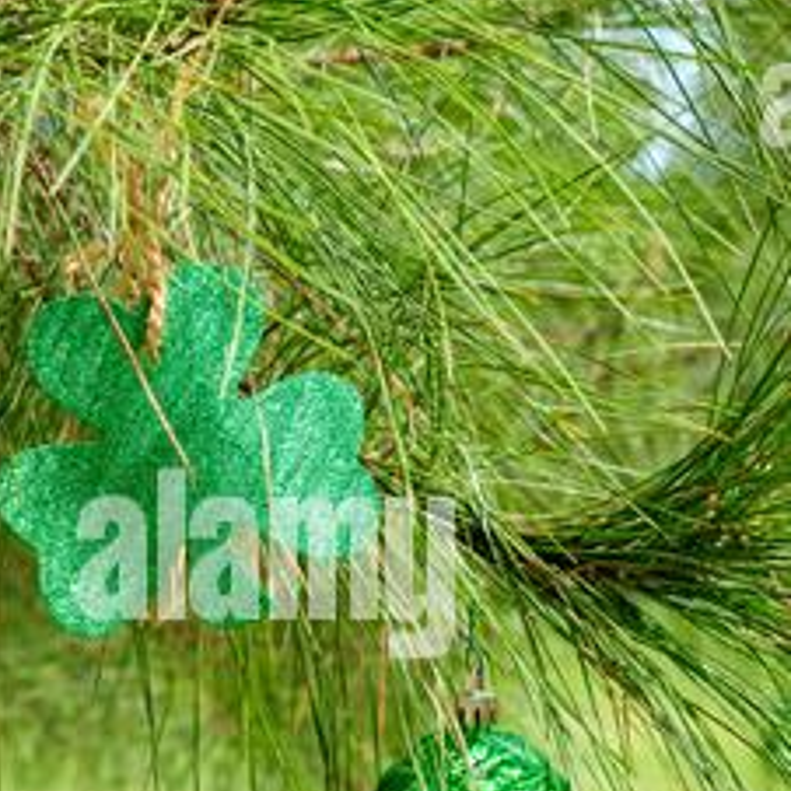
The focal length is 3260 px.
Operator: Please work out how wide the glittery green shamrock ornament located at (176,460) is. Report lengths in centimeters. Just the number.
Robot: 9.6
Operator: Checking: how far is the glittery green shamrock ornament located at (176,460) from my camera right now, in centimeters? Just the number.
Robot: 86.3
